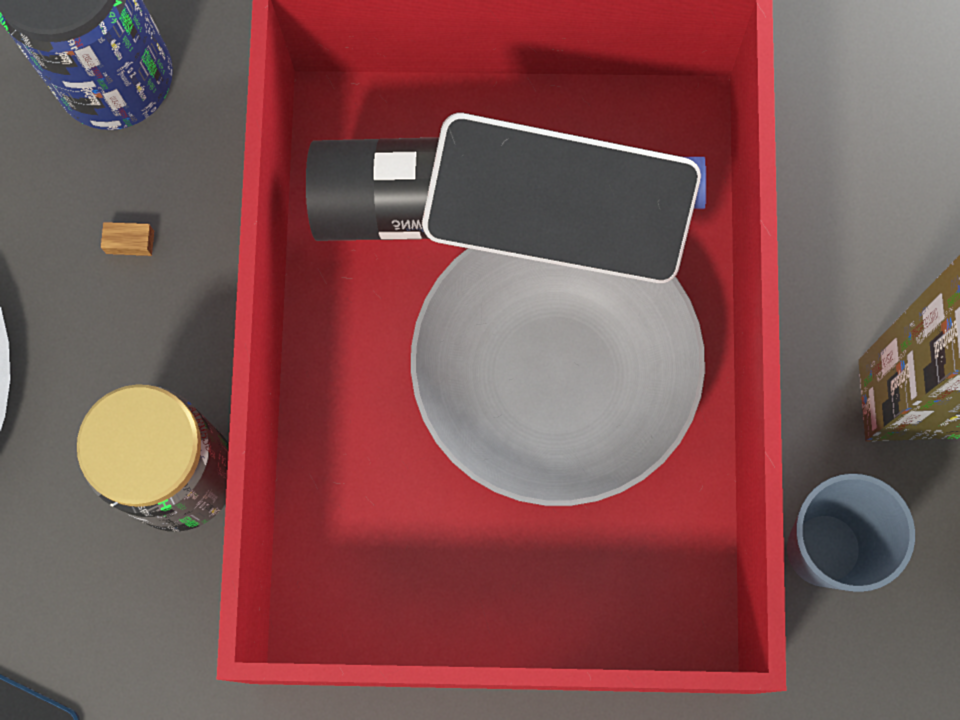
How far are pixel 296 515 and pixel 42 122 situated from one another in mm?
309

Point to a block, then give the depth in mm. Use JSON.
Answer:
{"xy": [127, 239], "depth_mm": 1024}

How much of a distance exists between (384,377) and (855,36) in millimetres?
379

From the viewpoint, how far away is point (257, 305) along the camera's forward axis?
3.022 ft

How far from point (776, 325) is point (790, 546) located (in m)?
0.14

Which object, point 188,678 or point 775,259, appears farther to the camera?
point 188,678

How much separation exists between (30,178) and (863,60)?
1.784ft

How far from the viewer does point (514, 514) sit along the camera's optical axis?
99.4 centimetres

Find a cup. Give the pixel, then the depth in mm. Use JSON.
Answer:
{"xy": [851, 534], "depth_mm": 986}

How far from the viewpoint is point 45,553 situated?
99.7cm

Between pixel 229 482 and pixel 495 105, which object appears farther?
pixel 495 105

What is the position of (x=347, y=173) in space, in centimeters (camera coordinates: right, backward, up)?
(-7.7, -94.5, 10.8)

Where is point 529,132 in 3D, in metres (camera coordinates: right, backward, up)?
(0.028, -0.912, 0.127)

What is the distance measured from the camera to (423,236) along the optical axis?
3.159ft

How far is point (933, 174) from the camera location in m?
1.04

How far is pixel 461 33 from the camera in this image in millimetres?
995

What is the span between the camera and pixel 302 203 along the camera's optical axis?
1039mm

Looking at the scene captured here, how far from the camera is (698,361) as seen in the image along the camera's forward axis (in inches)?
38.09
